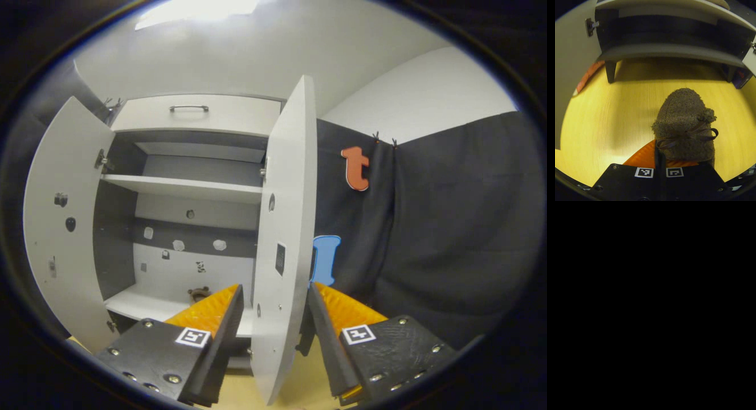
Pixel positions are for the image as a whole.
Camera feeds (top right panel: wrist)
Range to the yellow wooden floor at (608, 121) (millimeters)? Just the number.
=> 253
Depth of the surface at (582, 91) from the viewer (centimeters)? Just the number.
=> 31.2
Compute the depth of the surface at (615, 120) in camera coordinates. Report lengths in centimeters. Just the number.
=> 25.6
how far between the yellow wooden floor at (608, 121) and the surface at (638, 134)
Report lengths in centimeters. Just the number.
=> 9.6
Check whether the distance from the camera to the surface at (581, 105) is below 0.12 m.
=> No
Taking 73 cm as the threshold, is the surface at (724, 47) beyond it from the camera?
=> No
